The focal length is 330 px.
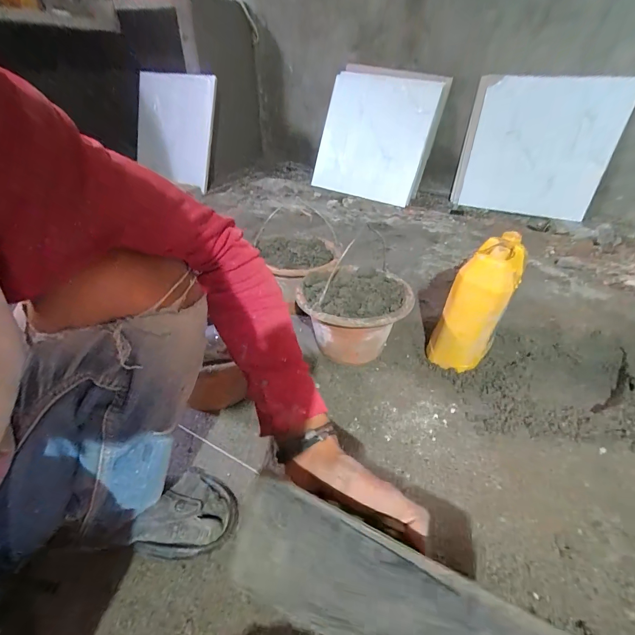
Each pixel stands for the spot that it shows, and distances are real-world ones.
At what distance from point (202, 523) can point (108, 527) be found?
11.8 cm

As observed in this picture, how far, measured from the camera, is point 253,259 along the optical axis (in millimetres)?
348

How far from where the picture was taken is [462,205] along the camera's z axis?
6.061 ft

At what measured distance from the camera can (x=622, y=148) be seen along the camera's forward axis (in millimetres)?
1451

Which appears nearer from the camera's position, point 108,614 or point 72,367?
point 72,367

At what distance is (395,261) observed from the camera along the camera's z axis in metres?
1.230

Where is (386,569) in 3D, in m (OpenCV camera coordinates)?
(0.047, 0.172, 0.226)

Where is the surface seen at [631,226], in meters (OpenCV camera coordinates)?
(1.474, -0.429, 1.547)

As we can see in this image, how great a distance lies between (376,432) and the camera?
0.638 meters

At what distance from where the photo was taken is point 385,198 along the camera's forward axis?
223.7 centimetres

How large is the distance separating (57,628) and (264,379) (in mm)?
445

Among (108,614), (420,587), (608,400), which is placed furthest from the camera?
(608,400)

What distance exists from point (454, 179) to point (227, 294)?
1.836 metres

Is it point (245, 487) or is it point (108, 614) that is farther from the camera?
point (245, 487)

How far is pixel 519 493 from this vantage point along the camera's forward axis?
541 mm

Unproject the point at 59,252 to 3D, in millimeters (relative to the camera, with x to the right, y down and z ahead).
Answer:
(-177, -44, 226)

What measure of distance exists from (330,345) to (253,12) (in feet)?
8.393

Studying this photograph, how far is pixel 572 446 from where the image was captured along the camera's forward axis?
0.598 m

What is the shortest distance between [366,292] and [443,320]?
184mm

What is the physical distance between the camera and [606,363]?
80.0 cm

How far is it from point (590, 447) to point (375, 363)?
420 millimetres

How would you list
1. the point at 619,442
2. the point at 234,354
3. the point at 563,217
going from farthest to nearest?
the point at 563,217 > the point at 619,442 > the point at 234,354

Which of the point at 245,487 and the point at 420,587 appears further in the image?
the point at 245,487
